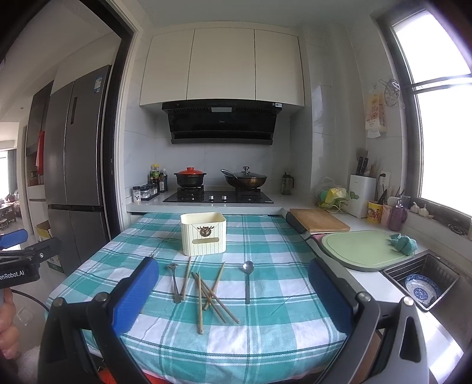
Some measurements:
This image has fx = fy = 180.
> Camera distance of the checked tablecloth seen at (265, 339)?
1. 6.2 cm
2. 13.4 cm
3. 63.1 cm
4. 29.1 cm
4
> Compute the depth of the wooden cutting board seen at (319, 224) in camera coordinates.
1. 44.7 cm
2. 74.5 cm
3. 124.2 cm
2
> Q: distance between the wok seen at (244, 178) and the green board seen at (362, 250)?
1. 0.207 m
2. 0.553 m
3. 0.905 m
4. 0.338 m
3
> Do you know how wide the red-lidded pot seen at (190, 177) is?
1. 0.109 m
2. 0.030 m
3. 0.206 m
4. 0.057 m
3
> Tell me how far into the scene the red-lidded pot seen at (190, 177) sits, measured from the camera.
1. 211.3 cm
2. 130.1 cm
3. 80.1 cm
2
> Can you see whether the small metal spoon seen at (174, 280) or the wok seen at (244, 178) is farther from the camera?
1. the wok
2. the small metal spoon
1
